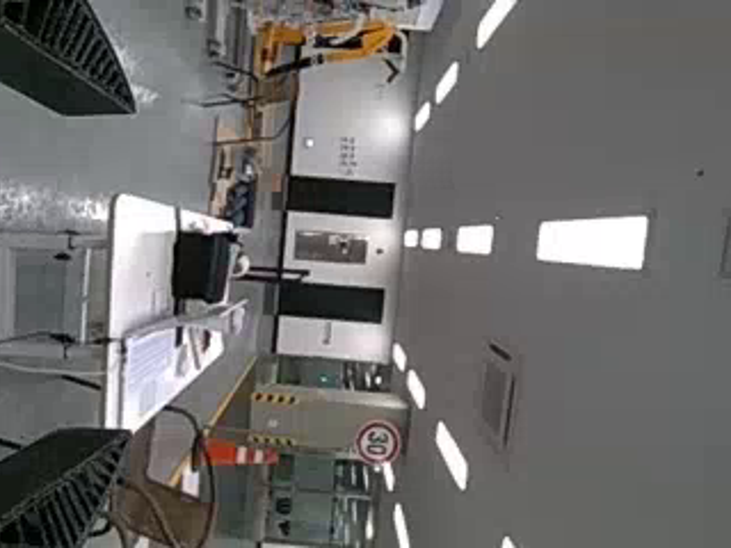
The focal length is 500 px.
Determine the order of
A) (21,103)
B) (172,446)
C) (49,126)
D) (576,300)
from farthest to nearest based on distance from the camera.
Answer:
(172,446), (576,300), (49,126), (21,103)

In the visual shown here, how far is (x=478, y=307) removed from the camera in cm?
516.8

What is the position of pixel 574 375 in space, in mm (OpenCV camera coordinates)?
(1272, 625, 3143)

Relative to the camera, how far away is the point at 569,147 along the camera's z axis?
3.507m

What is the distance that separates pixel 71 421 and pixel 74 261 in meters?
0.769

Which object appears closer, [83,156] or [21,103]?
[21,103]

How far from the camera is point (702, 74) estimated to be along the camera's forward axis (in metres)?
2.286

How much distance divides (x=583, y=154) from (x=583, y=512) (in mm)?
2177

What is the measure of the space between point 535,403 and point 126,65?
3.413m

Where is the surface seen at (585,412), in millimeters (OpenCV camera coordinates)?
(1268, 802, 2971)

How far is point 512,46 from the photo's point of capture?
4868 mm

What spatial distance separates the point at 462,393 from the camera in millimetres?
5405

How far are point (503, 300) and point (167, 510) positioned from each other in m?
3.287

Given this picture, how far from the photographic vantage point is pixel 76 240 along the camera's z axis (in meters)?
1.130

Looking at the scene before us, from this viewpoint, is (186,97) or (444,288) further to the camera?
(444,288)

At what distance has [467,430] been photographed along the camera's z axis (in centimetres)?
511.7

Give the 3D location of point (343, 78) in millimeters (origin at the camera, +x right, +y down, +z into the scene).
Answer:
(-448, -3914, 9858)

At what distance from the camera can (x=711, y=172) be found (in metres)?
2.175

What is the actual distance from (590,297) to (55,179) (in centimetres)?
289.4

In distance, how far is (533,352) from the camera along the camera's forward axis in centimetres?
376.4

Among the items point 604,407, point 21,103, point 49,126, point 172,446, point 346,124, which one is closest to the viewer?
point 21,103

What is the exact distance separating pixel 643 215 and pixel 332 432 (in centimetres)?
635.8

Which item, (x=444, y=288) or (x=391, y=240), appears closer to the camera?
(x=444, y=288)
